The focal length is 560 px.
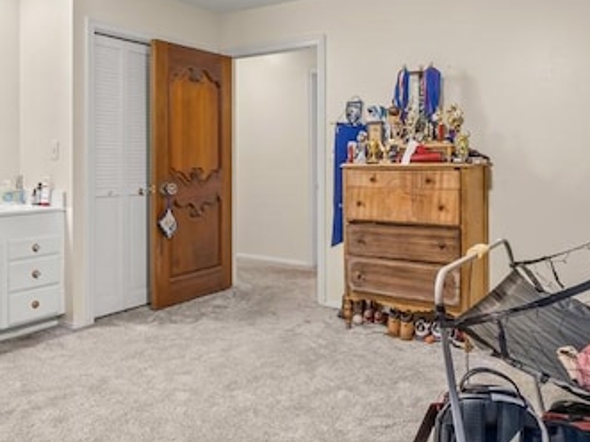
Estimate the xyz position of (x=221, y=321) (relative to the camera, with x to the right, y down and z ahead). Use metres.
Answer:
(-0.53, 0.70, 4.11)

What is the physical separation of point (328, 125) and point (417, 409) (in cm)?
236

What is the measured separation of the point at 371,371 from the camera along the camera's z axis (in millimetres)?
3205

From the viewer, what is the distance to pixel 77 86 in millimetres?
3757

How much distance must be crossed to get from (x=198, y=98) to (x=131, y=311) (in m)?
1.79

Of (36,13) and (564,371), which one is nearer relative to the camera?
(564,371)

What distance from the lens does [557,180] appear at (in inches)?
143

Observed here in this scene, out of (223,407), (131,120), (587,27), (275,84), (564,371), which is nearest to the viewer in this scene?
(564,371)

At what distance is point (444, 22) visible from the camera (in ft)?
12.8

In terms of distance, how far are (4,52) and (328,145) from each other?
2531 millimetres

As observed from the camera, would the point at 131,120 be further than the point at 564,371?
Yes

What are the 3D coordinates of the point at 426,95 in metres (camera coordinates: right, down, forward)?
(0.92, -0.89, 3.91)

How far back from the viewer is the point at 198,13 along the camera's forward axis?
4.73 meters

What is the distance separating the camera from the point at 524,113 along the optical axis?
12.1 ft

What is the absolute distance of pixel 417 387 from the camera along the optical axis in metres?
2.99

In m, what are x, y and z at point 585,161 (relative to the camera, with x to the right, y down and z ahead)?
(1.78, -0.38, 3.54)

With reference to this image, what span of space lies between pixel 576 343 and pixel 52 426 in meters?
2.08

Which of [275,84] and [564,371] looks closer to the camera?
[564,371]

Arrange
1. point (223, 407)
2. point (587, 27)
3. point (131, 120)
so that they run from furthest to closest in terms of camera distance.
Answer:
point (131, 120) → point (587, 27) → point (223, 407)

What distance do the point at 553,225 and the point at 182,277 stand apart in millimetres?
2743

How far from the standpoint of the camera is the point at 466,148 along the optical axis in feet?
11.9

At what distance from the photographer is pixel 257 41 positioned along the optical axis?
4759mm

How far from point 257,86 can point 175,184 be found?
7.62 ft
